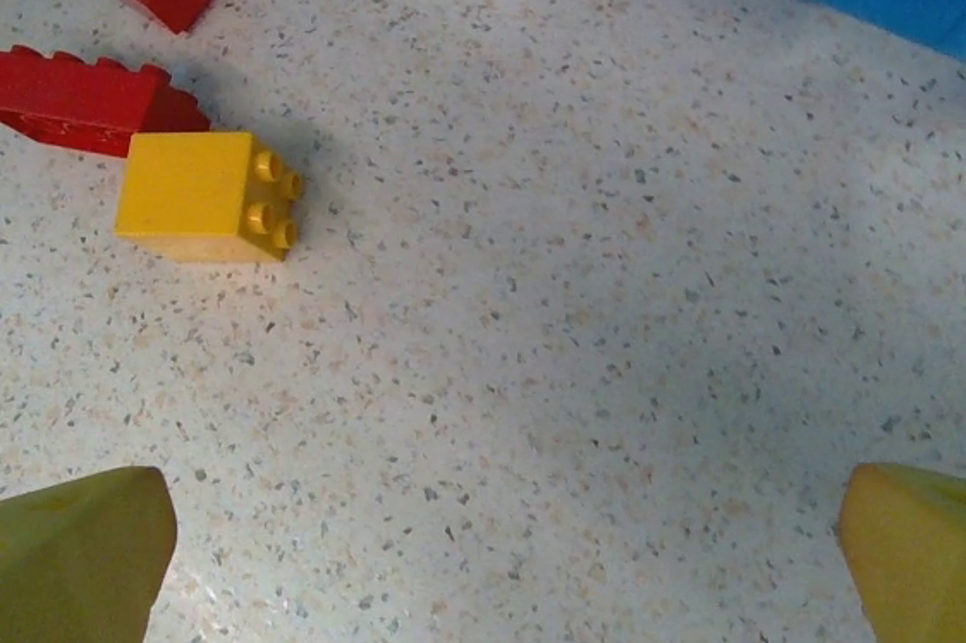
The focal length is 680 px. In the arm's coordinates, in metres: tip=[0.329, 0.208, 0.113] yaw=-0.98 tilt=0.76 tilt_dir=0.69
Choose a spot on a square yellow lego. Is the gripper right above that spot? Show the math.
Square yellow lego: at (207, 196)
Going straight down, the gripper lands at: (539, 476)
Gap right in the picture: about -0.089 m
Gap up in the picture: about 0.077 m
Picture right, in the arm's axes = (cos(yaw), sin(yaw)) = (cos(-0.98), sin(-0.98)) = (0.557, -0.830)
Picture up, in the arm's axes = (-sin(yaw), cos(yaw)) = (0.830, 0.557)
Move = gap right * picture right + gap up * picture up = -0.089 * (0.557, -0.830) + 0.077 * (0.830, 0.557) = (0.014, 0.117) m
New position = tip + move = (0.329, 0.208) + (0.014, 0.117) = (0.343, 0.325) m
Length of the move = sqrt(0.014^2 + 0.117^2) = 0.118 m
Lined up (within 0.02 m)? 0.118 >= 0.02, so no
